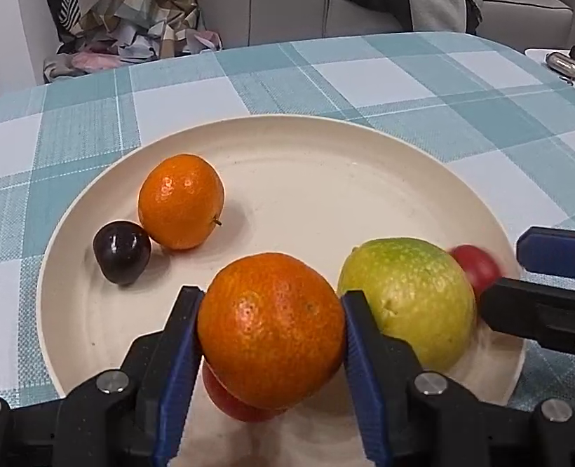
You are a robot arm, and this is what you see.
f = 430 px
- Compute the depth of the cream plate at pixel (354, 170) in camera coordinates.
- 23.2 cm
- What's the depth of the sofa at pixel (514, 8) in this frame?
- 100.5 cm
- depth from camera for the dark plum at pixel (120, 251)
- 16.6 cm
- camera to the green-yellow citrus at pixel (407, 300) distance pls
- 12.7 cm
- Do you think the spot at pixel (57, 151) or the spot at pixel (407, 393) is closer to the camera?
- The spot at pixel (407, 393)
